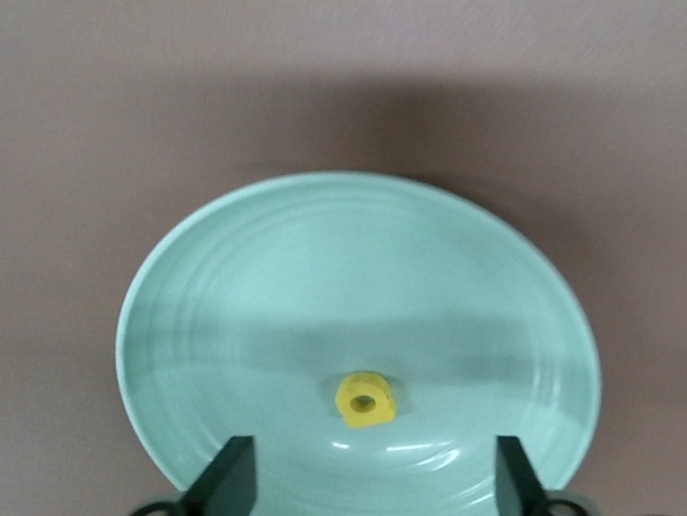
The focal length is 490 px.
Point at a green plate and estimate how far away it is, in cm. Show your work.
Location: (250, 287)
Opposite edges: (116, 369), (598, 369)
Span in the image = 598 - 116 = 482 px
Real span ~ 19.5 cm
Distance from the camera = focal length * real span / span in the image = 490 * 19.5 / 482 = 19.8 cm
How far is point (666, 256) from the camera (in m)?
0.198
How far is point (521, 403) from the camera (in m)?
0.221
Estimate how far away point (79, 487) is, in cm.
27.0
